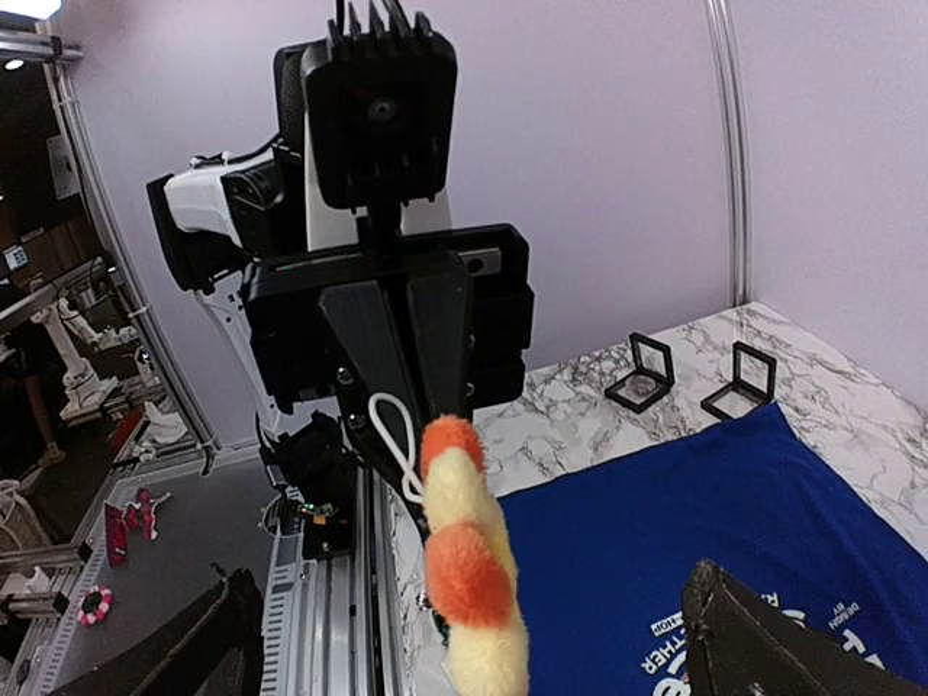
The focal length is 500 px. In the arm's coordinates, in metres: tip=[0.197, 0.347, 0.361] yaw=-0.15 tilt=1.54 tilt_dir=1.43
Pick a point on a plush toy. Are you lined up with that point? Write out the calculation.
Plush toy: pixel (467, 573)
Going straight down, the gripper lands at: (471, 601)
Error right in the image ≈ 0.007 m
Error up in the image ≈ -0.019 m (measured parallel to the ground, though from here the point appears above the landing spot)
Image right, in the arm's axes = (cos(yaw), sin(yaw)) = (cos(-0.15), sin(-0.15)) = (0.989, -0.149)
Image up, in the arm's axes = (-sin(yaw), cos(yaw)) = (0.149, 0.989)
Move = error right × image right + error up × image up = 0.007 × (0.989, -0.149) + (-0.019) × (0.149, 0.989) = (0.004, -0.020) m
Target = tip + move = (0.197, 0.347) + (0.004, -0.020) = (0.201, 0.327) m
Length of the move = √(0.004² + (-0.020)²) = 0.02040 m
Lined up (within 0.02 m)? 0.02040 ≥ 0.02, so no
